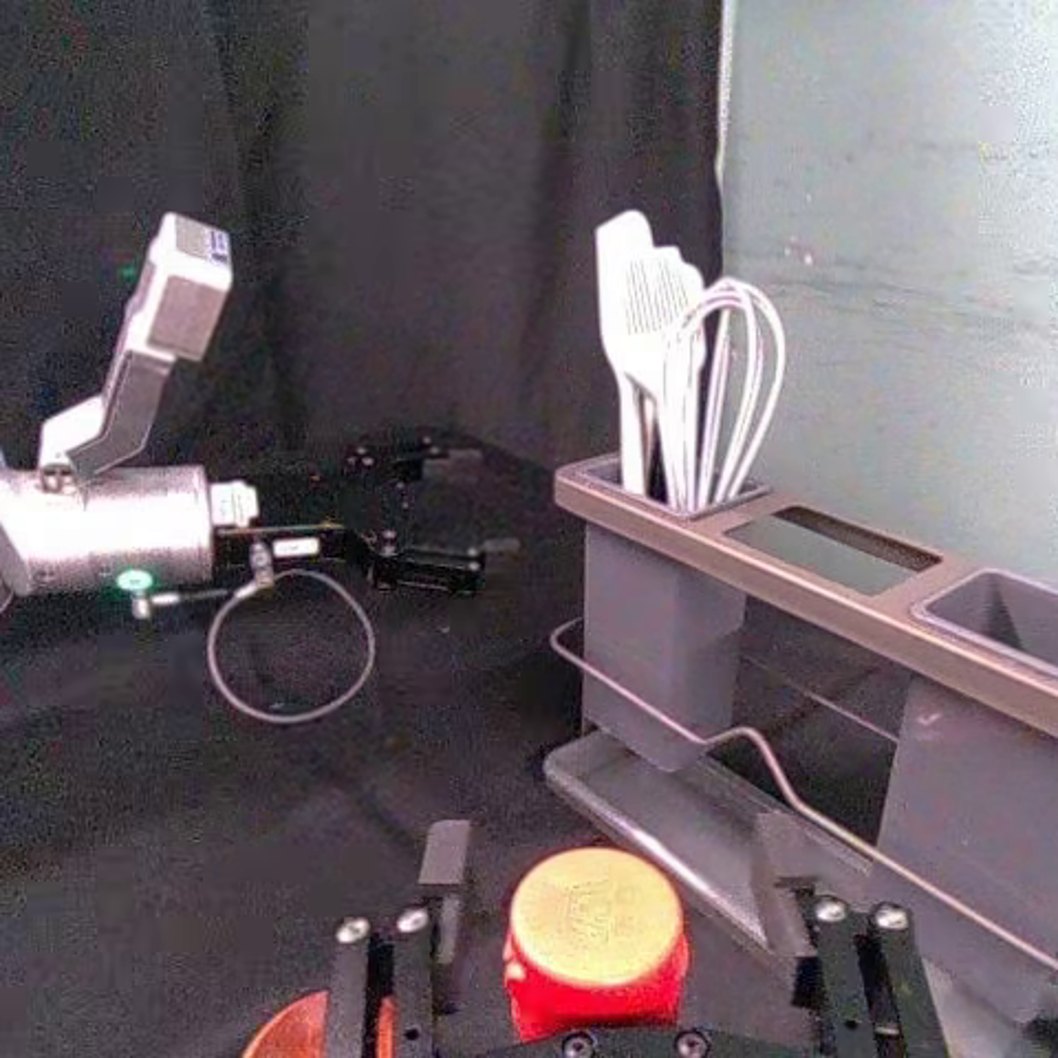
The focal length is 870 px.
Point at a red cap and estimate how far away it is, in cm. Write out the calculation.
Pixel: (596, 937)
Endpoints: (503, 950), (687, 927)
Apparent span = √((687 - 503)² + (950 - 927)²) = 185 px
Actual span ≈ 3.0 cm
Depth = focal length · actual span / apparent span = 870 · 3.0 / 185 = 14.1 cm
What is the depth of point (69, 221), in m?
0.698
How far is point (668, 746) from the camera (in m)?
0.360
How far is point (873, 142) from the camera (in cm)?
80.3
